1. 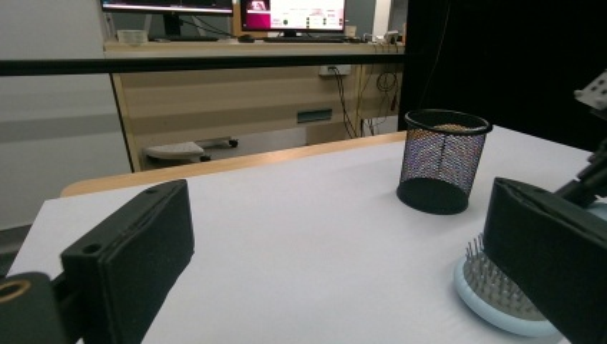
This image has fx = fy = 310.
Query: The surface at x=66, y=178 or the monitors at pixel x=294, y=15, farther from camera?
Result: The monitors at pixel x=294, y=15
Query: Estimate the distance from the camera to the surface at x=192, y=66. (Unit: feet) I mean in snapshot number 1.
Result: Roughly 3.4 feet
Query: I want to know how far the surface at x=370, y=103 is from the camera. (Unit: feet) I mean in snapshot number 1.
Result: Roughly 5.9 feet
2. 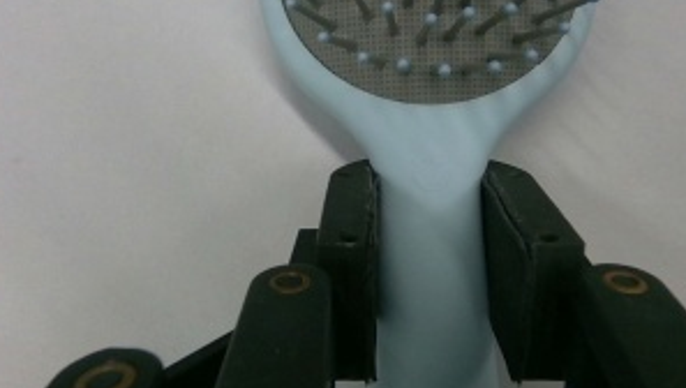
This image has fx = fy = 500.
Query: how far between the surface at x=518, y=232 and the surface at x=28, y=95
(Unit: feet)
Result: Roughly 0.4 feet
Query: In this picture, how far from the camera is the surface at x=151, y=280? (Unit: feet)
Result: Roughly 0.4 feet
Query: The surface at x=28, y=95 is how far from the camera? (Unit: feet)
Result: Roughly 0.4 feet
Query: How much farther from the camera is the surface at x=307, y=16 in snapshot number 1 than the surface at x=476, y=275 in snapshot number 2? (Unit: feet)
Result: 5.5 feet
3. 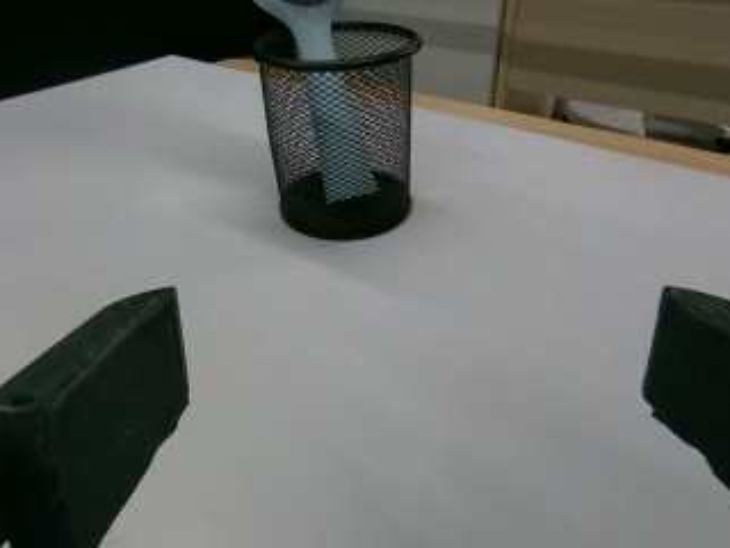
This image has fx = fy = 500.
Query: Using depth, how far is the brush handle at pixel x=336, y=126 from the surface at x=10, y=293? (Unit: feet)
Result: Roughly 0.6 feet
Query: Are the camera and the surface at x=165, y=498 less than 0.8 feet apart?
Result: Yes
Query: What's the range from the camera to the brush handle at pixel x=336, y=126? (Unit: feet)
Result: Roughly 0.8 feet
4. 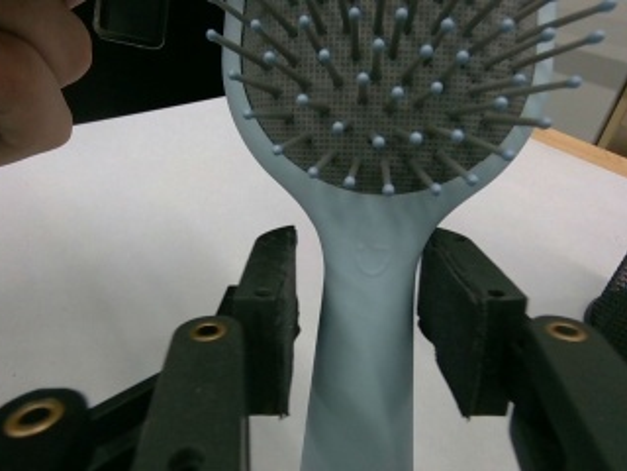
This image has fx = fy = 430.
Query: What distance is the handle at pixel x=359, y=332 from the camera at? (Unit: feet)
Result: Roughly 0.3 feet
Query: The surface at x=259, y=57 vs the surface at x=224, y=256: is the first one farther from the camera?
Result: No
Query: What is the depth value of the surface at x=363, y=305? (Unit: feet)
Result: Roughly 0.3 feet
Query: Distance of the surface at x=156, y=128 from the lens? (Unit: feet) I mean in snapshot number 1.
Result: Roughly 4.5 feet
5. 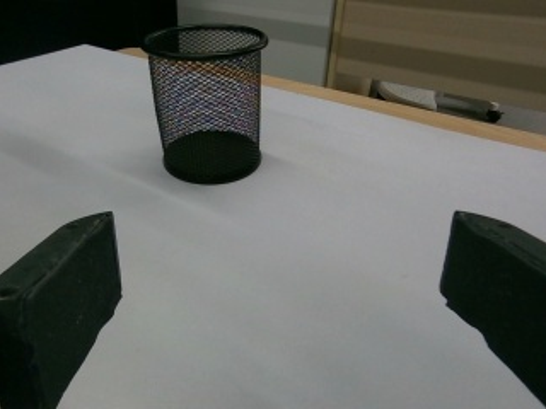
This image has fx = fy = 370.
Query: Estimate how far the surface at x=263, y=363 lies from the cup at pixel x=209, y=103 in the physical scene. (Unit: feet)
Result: Roughly 0.6 feet
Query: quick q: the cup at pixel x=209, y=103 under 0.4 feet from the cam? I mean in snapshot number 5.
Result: No
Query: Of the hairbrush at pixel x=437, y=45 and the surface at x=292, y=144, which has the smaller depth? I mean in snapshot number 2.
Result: The hairbrush at pixel x=437, y=45
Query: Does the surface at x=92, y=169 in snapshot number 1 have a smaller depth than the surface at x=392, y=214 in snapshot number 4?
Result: No
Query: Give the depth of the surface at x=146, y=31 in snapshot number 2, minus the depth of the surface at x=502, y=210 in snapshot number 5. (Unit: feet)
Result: -0.5 feet
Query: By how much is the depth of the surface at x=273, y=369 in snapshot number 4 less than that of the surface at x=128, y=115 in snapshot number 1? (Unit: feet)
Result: 4.0 feet
